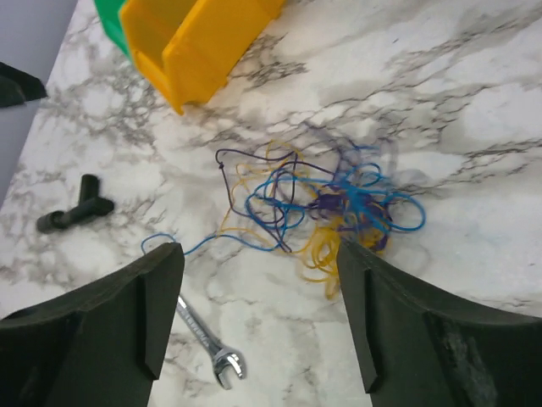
Q1. closest to fingertips? the yellow plastic bin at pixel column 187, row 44 / the small silver wrench
Reply in plain English.
A1. Measured against the yellow plastic bin and the small silver wrench, the gripper tips sit closer to the small silver wrench.

